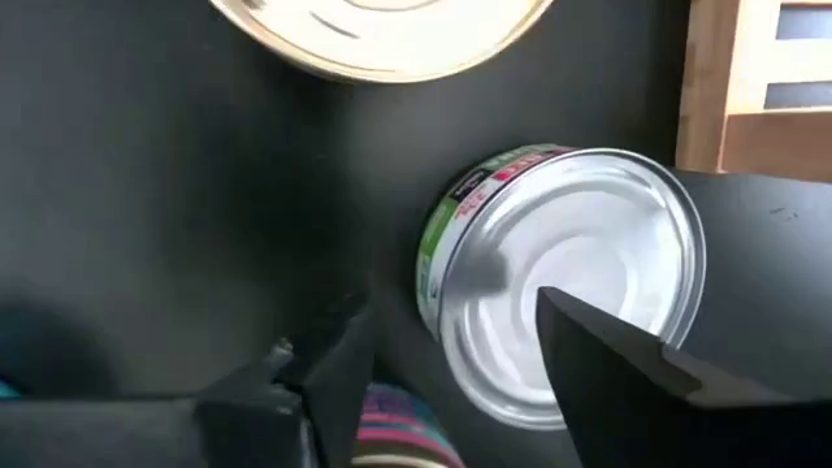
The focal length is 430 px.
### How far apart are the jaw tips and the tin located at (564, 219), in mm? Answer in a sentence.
The distance from the fingertips to the tin located at (564, 219) is 37 mm.

